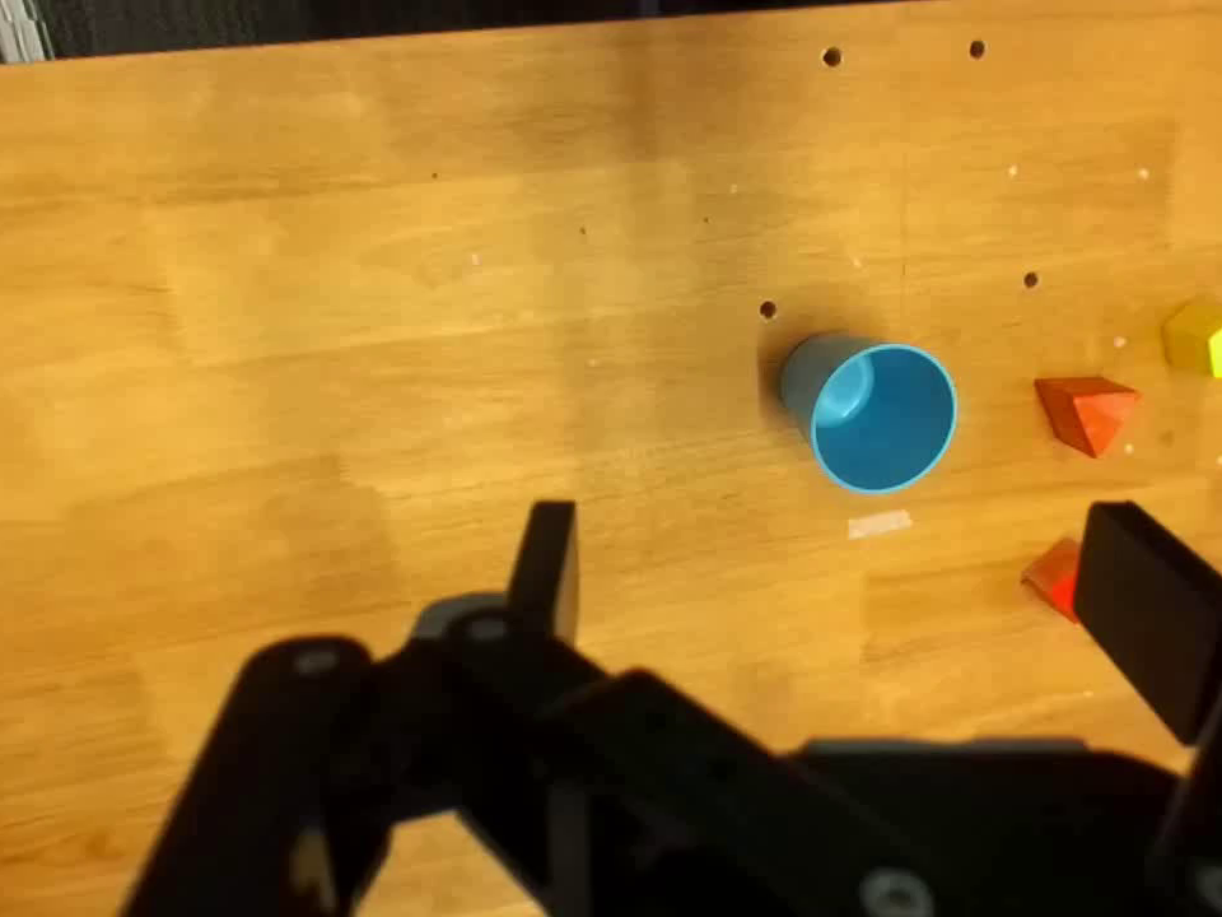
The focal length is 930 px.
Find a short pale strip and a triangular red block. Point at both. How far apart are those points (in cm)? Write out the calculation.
Short pale strip: pixel (878, 525), depth ≈ 56.6 cm
Triangular red block: pixel (1088, 414), depth ≈ 52.7 cm
Difference across the image ≈ 12.7 cm
Depth difference = 56.6 - 52.7 = 3.9 cm
Total distance = sqrt(difference across the image^2 + depth difference^2) = sqrt(12.7^2 + 3.9^2) = 13.3 cm
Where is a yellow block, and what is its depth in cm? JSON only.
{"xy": [1216, 340], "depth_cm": 53.2}
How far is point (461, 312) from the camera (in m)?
0.49
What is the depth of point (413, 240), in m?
0.47
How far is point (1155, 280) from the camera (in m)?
0.55
